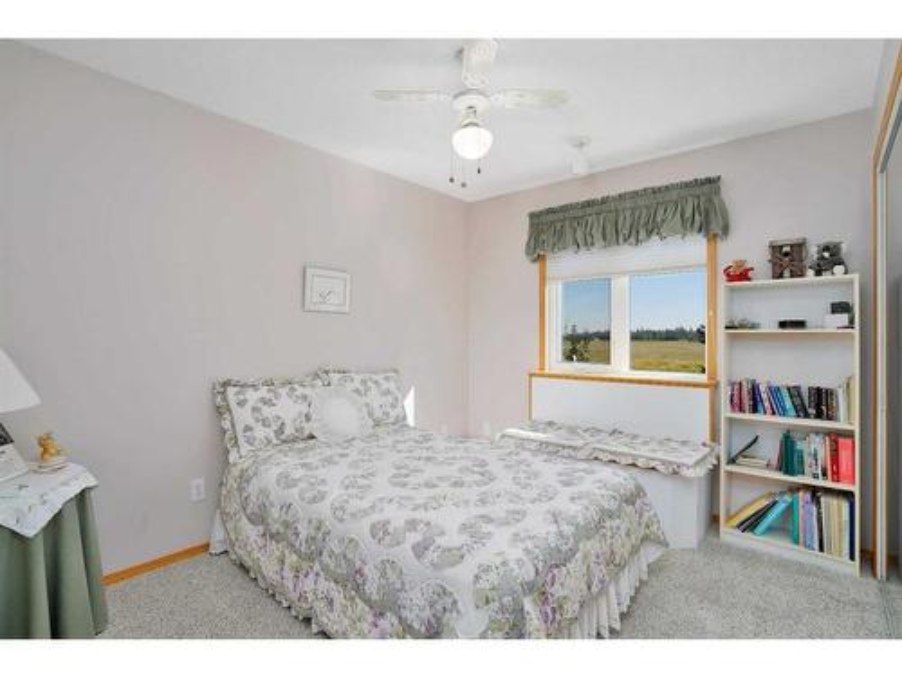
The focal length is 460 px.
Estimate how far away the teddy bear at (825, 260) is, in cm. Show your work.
Edge pixels: (808, 267), (847, 267)
True size ≈ 21.8 cm
Apparent size = 847 - 808 = 39 px
Distance from the camera = focal length · true size / apparent size = 460 · 21.8 / 39 = 257.1 cm
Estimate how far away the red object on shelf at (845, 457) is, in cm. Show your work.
Edge pixels: (846, 436), (845, 483)
True size ≈ 24.8 cm
Apparent size = √((846 - 845)² + (483 - 436)²) = 47 px
Distance from the camera = focal length · true size / apparent size = 460 · 24.8 / 47 = 242.7 cm
